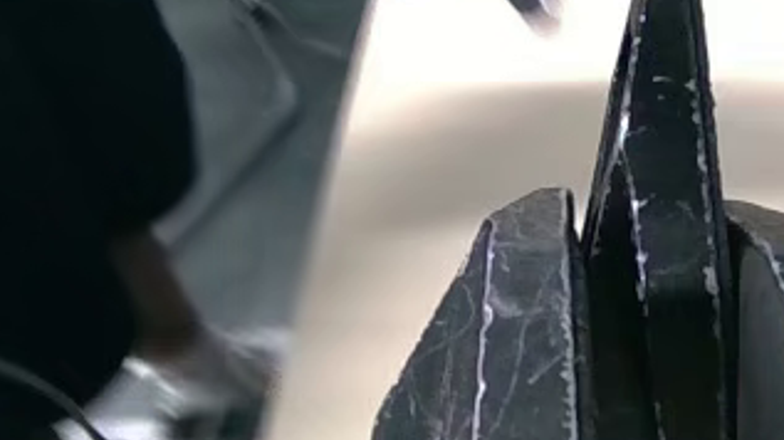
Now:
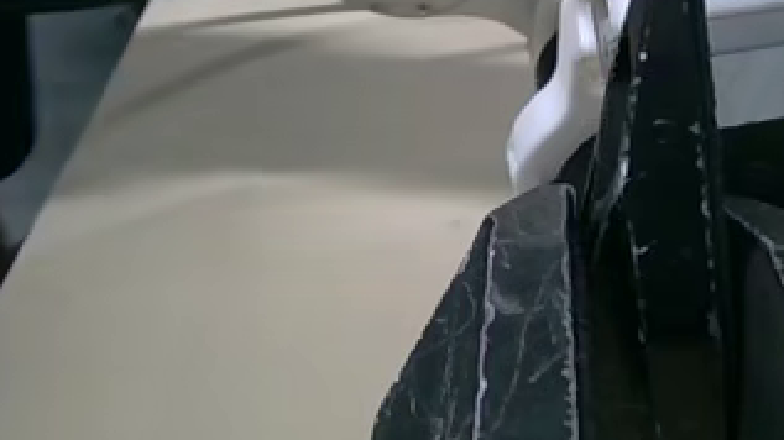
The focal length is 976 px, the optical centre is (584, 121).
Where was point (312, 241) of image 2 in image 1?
hidden
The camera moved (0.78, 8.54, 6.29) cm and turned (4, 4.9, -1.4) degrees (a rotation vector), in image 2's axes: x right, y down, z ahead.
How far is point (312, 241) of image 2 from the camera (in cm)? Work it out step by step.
Match in image 1: hidden, so can't triangulate
Depth ≈ 24.8 cm
